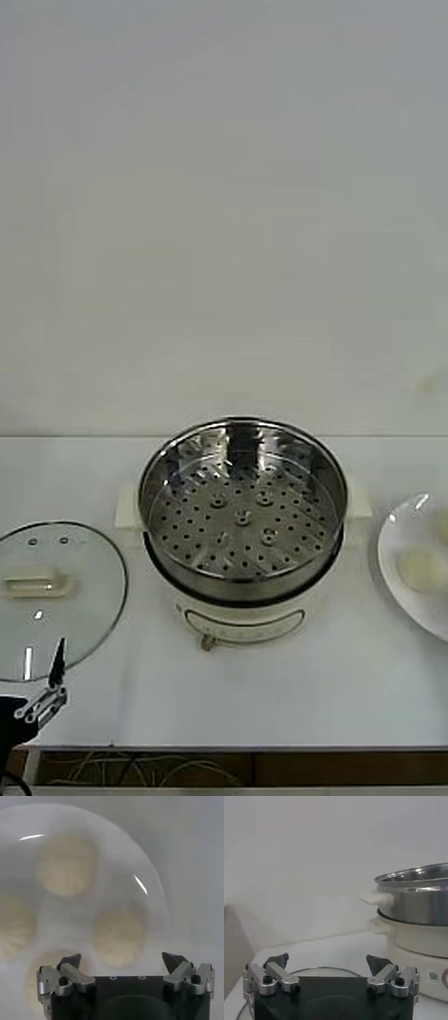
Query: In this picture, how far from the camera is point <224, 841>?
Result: 670mm.
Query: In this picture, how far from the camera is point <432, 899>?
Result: 316mm.
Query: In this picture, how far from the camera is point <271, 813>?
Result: 663mm.
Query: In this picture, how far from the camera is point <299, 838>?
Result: 686mm.
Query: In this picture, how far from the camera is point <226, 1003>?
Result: 463mm.
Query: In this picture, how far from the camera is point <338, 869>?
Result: 716mm.
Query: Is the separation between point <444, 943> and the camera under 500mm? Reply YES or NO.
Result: YES.
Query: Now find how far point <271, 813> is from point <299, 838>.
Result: 127mm.
